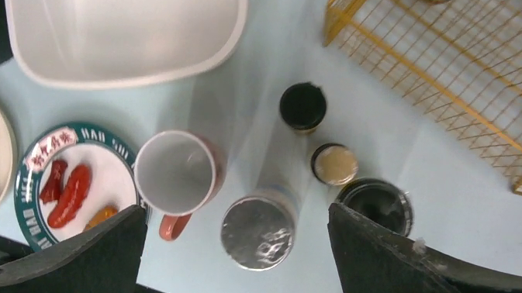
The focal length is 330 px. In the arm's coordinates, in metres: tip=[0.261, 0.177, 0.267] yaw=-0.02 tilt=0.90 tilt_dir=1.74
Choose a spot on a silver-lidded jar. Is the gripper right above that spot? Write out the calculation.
Silver-lidded jar: at (258, 225)
Where the gripper would land: (272, 194)
Offset right in the picture: about -0.009 m
Offset up in the picture: about -0.022 m
Picture right, in the arm's axes = (cos(yaw), sin(yaw)) = (cos(-0.02), sin(-0.02)) = (1.000, -0.020)
Picture up, in the arm's axes = (-sin(yaw), cos(yaw)) = (0.020, 1.000)
Move = offset right * picture right + offset up * picture up = -0.009 * (1.000, -0.020) + (-0.022) * (0.020, 1.000) = (-0.009, -0.022) m
Goal = tip + move = (0.261, 0.177) + (-0.009, -0.022) = (0.252, 0.155) m
Distance to move = sqrt((-0.009)^2 + (-0.022)^2) = 0.024 m
Lined up (within 0.02 m)? 0.024 >= 0.02, so no
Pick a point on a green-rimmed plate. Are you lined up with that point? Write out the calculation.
Green-rimmed plate: at (81, 143)
Where the gripper would land: (272, 194)
Offset right in the picture: about -0.270 m
Offset up in the picture: about 0.055 m
Picture right, in the arm's axes = (cos(yaw), sin(yaw)) = (cos(-0.02), sin(-0.02)) = (1.000, -0.020)
Picture up, in the arm's axes = (-sin(yaw), cos(yaw)) = (0.020, 1.000)
Move = offset right * picture right + offset up * picture up = -0.270 * (1.000, -0.020) + 0.055 * (0.020, 1.000) = (-0.269, 0.060) m
Goal = tip + move = (0.261, 0.177) + (-0.269, 0.060) = (-0.008, 0.237) m
Distance to move = sqrt((-0.269)^2 + 0.060^2) = 0.276 m
Lined up (within 0.02 m)? 0.276 >= 0.02, so no
